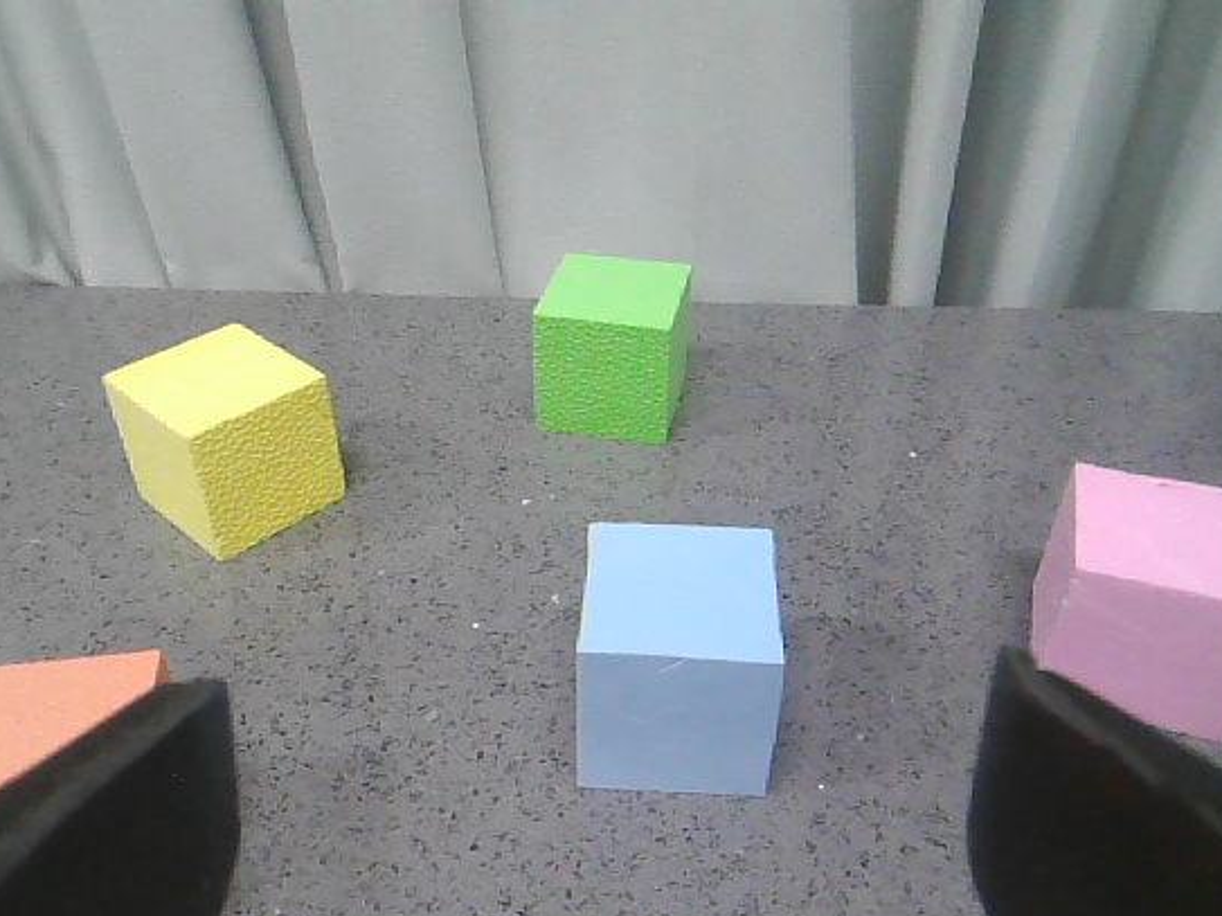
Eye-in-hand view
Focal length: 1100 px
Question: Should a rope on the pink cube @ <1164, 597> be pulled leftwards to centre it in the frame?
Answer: yes

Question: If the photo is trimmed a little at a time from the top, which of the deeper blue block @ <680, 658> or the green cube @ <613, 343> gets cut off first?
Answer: the green cube

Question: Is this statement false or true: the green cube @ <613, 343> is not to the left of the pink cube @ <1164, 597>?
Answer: false

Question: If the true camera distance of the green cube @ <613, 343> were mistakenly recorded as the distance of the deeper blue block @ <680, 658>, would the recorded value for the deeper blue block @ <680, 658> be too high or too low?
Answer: too high

